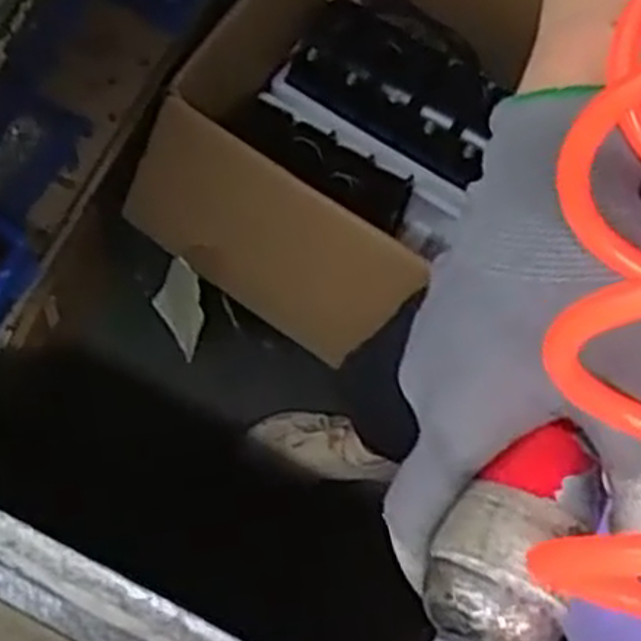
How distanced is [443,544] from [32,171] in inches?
31.01

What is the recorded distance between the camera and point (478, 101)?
1249 mm

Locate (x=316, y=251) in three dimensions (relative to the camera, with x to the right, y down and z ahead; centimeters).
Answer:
(-0.5, -7.5, 100.3)

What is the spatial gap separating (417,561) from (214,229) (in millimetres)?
730

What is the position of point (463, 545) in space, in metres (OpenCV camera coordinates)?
(0.040, 0.064, 0.279)

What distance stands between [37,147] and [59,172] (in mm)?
35

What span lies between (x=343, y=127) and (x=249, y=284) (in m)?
0.31

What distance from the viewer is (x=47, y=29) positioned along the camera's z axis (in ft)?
3.11

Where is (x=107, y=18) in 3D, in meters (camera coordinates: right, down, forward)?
(-0.228, -0.325, 0.964)

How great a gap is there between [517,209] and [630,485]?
8.4 cm

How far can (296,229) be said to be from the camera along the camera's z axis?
995mm

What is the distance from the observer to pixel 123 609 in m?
0.51

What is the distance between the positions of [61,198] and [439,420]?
29.96 inches

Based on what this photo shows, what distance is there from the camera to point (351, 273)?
1.01 metres

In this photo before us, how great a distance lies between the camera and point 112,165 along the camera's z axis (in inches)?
38.59

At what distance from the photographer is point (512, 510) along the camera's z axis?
278mm

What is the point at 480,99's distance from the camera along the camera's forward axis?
1.25m

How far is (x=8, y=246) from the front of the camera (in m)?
0.85
